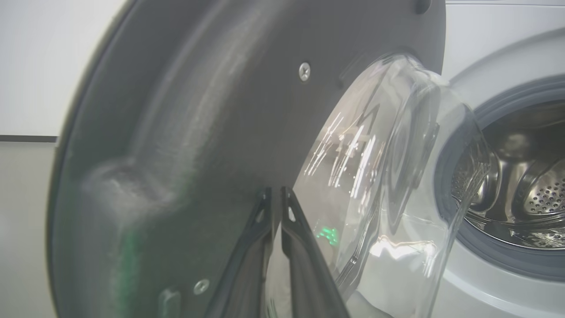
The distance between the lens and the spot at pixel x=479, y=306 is 42.8 cm.
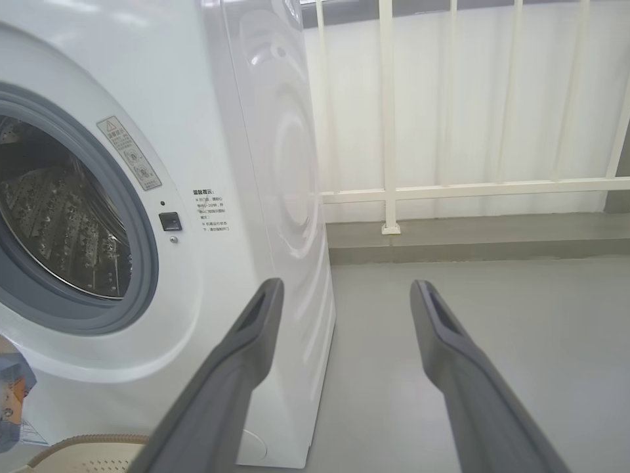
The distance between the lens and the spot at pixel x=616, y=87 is 99.5 cm.
